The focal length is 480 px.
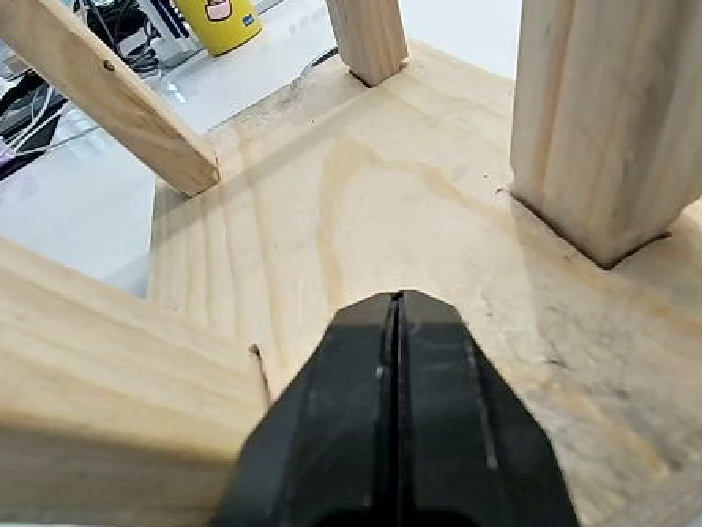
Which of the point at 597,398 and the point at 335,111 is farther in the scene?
the point at 335,111

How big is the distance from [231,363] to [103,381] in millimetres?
37

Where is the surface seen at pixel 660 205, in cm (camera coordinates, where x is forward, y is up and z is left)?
(8.8, 1.1, -5.9)

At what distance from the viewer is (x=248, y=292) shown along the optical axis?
0.456 ft

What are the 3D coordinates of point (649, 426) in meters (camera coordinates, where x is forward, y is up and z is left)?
(0.069, -0.025, -0.046)

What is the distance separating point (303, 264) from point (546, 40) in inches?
3.23

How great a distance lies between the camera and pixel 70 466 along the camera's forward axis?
0.214ft

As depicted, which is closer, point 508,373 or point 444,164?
point 508,373

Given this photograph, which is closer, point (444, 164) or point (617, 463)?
point (617, 463)

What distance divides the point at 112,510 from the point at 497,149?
0.123m

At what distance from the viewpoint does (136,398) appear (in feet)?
0.237

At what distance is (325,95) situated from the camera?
8.61 inches

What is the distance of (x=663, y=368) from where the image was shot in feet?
0.245

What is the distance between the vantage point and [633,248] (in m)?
0.093

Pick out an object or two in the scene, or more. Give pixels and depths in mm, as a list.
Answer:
- seat board (398, 223): 133 mm

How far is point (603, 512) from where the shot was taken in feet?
0.213

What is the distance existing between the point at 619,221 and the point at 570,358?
0.029 m

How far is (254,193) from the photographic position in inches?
7.13
